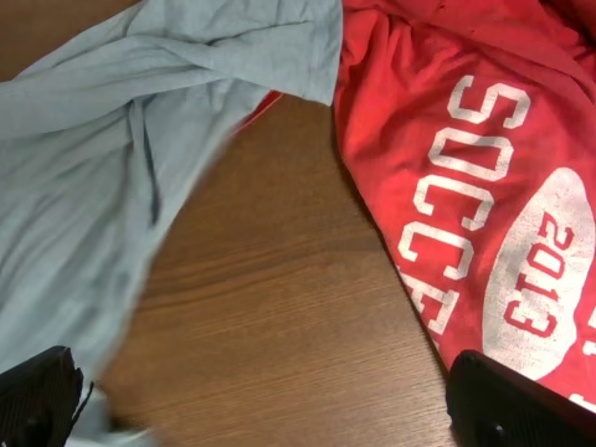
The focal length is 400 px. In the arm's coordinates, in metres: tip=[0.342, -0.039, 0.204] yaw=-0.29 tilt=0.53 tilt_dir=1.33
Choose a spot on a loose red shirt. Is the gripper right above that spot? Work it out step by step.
Loose red shirt: pixel (489, 186)
Where the gripper would land: (272, 297)
Offset right in the picture ~ 0.144 m
Offset up in the picture ~ 0.076 m
Picture right, in the arm's axes = (cos(yaw), sin(yaw)) = (cos(-0.29), sin(-0.29)) = (0.958, -0.286)
Picture up, in the arm's axes = (-sin(yaw), cos(yaw)) = (0.286, 0.958)
Move = offset right * picture right + offset up * picture up = 0.144 * (0.958, -0.286) + 0.076 * (0.286, 0.958) = (0.160, 0.032) m
Target = tip + move = (0.342, -0.039) + (0.160, 0.032) = (0.502, -0.007) m
Distance to move = sqrt(0.160**2 + 0.032**2) = 0.163 m
Lined up (within 0.02 m)? 0.163 >= 0.02, so no
